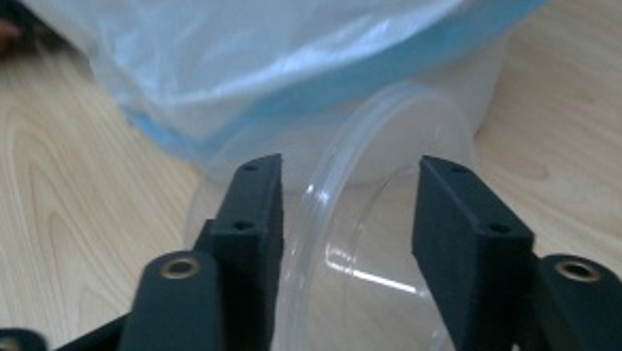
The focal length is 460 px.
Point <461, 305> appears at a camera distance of 82 millimeters.
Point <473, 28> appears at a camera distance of 148 millimeters.
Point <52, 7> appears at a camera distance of 149 millimeters.
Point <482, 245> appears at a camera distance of 75 millimeters.
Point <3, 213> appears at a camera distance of 272 millimeters.
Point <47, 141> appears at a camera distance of 307 millimeters.
